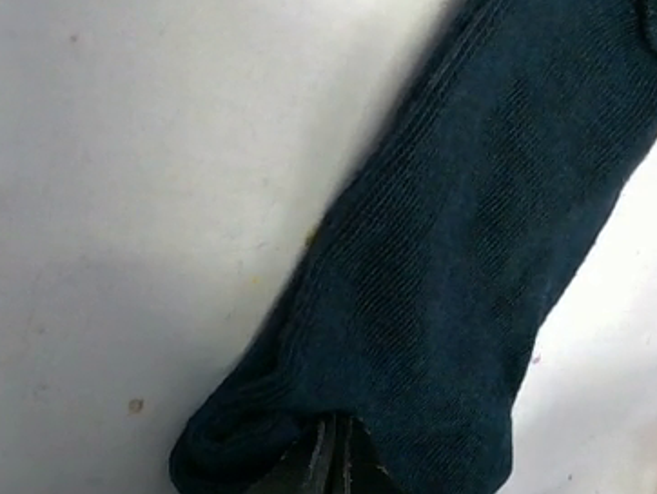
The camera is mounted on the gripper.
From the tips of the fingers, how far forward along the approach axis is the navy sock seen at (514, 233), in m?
0.039 meters.
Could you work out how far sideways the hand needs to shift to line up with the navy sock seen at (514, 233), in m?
Right by 0.038 meters.
